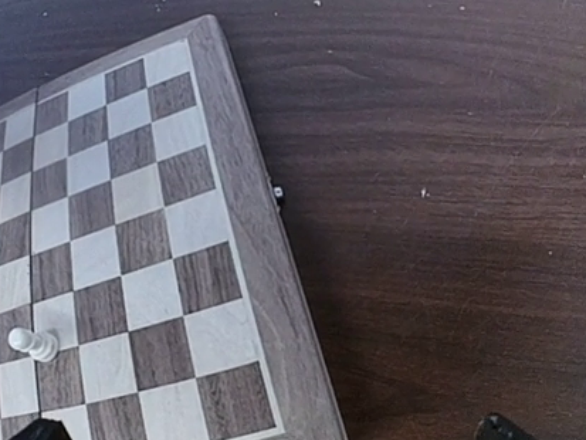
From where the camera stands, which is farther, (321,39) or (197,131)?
(321,39)

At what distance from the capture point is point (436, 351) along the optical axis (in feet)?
0.712

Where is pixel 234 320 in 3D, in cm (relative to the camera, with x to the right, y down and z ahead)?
(-2.6, 4.6, 21.6)

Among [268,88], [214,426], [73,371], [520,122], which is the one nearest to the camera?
[214,426]

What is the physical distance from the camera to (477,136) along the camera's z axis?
10.28 inches

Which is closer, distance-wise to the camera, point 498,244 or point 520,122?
point 498,244

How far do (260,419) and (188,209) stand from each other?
0.367 feet

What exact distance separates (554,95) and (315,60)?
0.157 metres

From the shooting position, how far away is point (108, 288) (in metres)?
0.233

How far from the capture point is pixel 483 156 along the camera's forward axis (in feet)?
0.837

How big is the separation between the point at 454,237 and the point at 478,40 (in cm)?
14.4

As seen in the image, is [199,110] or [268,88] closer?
[199,110]

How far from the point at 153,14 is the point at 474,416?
36.7 cm

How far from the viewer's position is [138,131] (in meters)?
0.276

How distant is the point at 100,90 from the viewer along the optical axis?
299mm

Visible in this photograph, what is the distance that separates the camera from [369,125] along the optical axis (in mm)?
277

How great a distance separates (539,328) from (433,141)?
119 mm

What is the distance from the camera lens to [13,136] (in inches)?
11.78

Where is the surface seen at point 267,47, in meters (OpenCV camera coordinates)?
(-0.017, -0.120, 0.320)

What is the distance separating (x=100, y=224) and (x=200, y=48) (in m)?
0.133

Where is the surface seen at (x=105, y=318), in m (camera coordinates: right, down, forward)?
(-0.093, 0.050, 0.227)

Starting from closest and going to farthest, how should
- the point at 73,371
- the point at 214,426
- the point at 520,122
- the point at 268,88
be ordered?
the point at 214,426 → the point at 73,371 → the point at 520,122 → the point at 268,88

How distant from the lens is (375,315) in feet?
0.755
